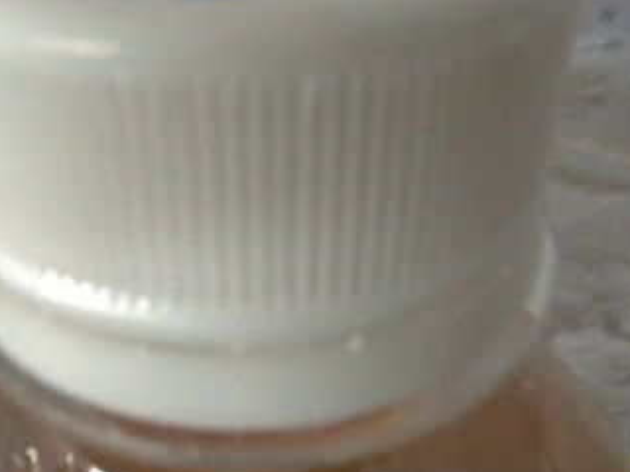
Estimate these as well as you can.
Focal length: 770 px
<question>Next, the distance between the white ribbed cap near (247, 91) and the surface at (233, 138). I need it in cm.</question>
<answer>0.4</answer>
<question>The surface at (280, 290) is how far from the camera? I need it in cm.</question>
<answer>7.0</answer>
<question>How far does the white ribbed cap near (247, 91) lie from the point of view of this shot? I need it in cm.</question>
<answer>6.1</answer>
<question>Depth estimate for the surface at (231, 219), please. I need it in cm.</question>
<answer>6.6</answer>
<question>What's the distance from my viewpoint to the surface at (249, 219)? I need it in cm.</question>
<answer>6.6</answer>
